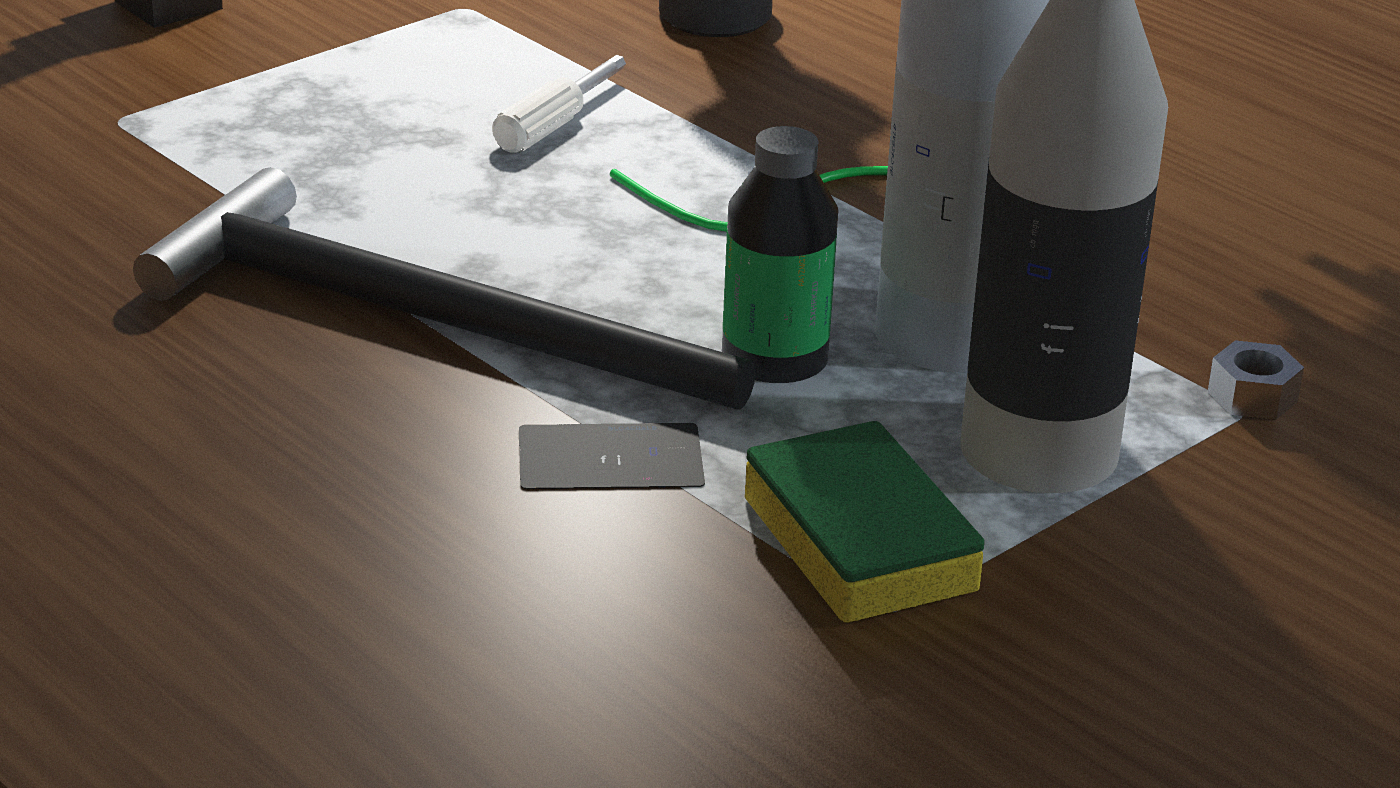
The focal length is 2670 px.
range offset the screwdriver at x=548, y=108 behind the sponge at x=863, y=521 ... 36 centimetres
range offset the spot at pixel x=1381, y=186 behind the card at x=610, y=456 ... 27 centimetres
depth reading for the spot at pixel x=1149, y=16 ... 172 centimetres
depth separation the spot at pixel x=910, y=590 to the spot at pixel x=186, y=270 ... 21 centimetres
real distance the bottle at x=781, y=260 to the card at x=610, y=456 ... 13 centimetres
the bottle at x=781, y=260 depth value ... 129 centimetres
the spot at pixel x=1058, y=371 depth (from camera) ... 122 centimetres
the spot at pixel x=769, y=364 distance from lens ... 132 centimetres
